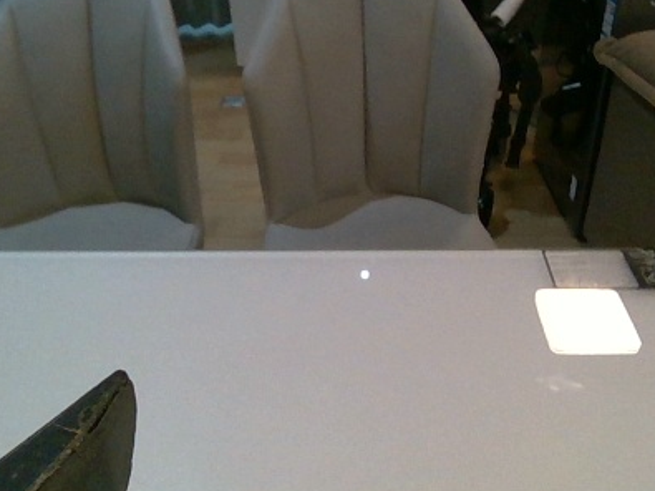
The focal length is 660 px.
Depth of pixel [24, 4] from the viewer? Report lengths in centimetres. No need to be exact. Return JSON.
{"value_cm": 119}
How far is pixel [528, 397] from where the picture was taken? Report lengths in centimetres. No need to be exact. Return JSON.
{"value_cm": 58}
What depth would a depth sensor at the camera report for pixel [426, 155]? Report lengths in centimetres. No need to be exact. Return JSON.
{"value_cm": 124}
